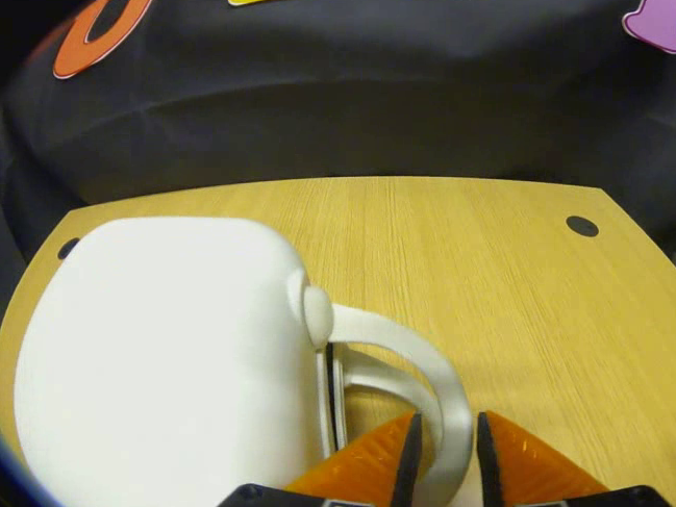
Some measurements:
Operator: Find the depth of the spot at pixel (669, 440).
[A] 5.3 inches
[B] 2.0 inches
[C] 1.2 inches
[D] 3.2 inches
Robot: A
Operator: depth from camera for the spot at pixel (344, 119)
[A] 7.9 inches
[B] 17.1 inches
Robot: B
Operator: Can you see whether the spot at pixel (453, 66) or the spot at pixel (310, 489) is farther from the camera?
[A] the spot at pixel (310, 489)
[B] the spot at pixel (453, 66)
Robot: B
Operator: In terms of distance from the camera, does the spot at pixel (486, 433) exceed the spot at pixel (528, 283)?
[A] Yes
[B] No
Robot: B
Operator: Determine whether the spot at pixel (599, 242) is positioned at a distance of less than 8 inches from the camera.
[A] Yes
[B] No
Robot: B
